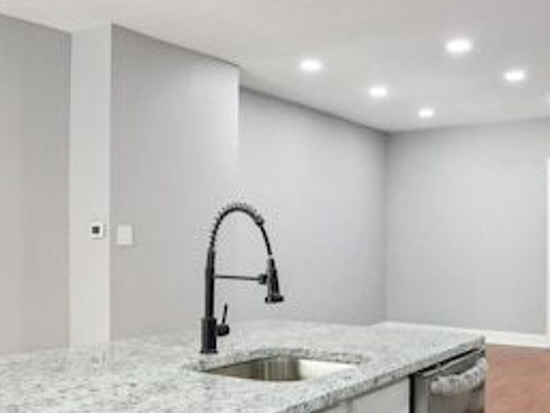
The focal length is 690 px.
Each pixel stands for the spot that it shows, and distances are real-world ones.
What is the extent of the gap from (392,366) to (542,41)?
11.9 feet

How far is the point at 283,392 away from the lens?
1.53 m

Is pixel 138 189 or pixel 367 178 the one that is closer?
pixel 138 189

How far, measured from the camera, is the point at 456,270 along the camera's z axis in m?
8.04

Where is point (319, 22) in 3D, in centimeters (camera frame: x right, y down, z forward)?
(28, -114, 440)

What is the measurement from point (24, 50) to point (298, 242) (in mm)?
3416

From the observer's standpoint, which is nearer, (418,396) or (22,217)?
(418,396)

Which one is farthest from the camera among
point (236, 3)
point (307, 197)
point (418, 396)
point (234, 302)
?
point (307, 197)

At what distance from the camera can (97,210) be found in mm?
4376

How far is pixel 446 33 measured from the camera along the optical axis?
4.62 metres

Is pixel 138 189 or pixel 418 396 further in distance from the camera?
pixel 138 189

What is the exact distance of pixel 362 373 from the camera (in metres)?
1.76

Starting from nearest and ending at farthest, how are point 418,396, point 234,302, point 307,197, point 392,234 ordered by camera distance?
point 418,396 → point 234,302 → point 307,197 → point 392,234

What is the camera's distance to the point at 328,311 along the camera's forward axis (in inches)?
288

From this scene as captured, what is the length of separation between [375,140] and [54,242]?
484 centimetres

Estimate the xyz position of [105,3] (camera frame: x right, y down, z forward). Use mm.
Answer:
(-977, -1162, 4057)

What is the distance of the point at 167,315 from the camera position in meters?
4.73

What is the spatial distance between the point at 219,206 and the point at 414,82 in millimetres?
2049

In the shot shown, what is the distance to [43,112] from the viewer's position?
4398 millimetres

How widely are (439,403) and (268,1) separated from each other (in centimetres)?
268

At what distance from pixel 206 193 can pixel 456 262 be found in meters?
4.04

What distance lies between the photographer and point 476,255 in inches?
312

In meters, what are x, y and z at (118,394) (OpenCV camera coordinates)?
(-0.34, 0.42, 1.49)
